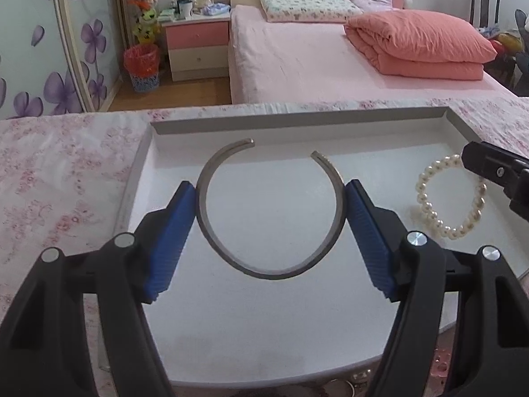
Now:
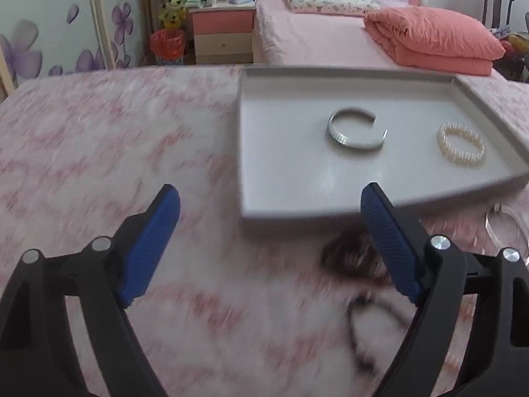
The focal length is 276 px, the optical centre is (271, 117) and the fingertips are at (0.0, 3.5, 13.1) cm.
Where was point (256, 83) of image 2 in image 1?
[169, 140]
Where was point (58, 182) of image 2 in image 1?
out of view
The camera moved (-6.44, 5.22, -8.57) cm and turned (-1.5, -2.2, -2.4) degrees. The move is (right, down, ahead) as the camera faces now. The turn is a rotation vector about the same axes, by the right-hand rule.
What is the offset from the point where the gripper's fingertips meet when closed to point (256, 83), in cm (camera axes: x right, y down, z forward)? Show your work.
Match in image 1: (169, 140)
Lens distortion: small
With the camera's turn undone = (169, 140) rotated by (1.5, 2.2, 2.4) degrees = (180, 128)
Shift in x = 180 − 256 = -76 px
Pixels from centre = 180 − 271 = -91 px
Depth = (focal length × move right − pixels from centre × move ahead) / shift = (276 × (-6.44) − (-91) × (-8.57)) / (-76) = (-1777.44 − 779.87) / (-76) = -2557.31 / (-76) = 33.6 cm
Right of the camera = (x − centre x) × depth / focal length = (256 − 271) × 33.6 / 276 = -1.8 cm
Down from the camera = (y − centre y) × depth / focal length = (83 − 117) × 33.6 / 276 = -4.1 cm
From the fingertips = (right, down, depth) − fingertips = (-1.8, -4.1, 33.6) − (0.0, 3.5, 13.1) = (-1.8, -7.6, 20.5) cm
Would closing now pinch that exact spot? no
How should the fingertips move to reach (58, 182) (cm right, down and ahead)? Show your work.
Match in image 1: out of view, so can't triangulate
Depth ≈ 20.2 cm
Right of the camera ≈ -20.6 cm
Down from the camera ≈ 6.3 cm
From the fingertips = (right, down, depth) − fingertips = (-20.6, 6.3, 20.2) − (0.0, 3.5, 13.1) = (-20.6, 2.8, 7.1) cm
Would closing now pinch that exact spot? no
